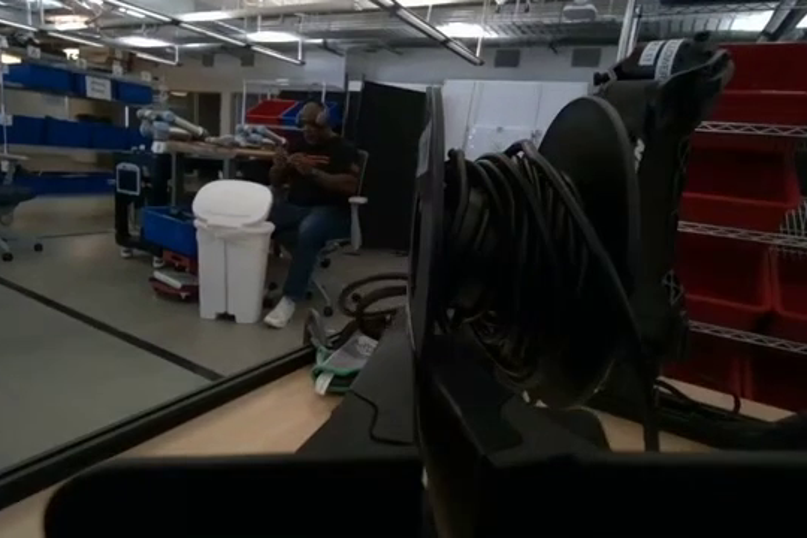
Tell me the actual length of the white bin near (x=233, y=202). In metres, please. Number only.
0.833
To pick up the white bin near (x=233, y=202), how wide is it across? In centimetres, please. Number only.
40.0
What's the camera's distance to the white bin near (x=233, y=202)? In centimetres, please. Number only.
271.3
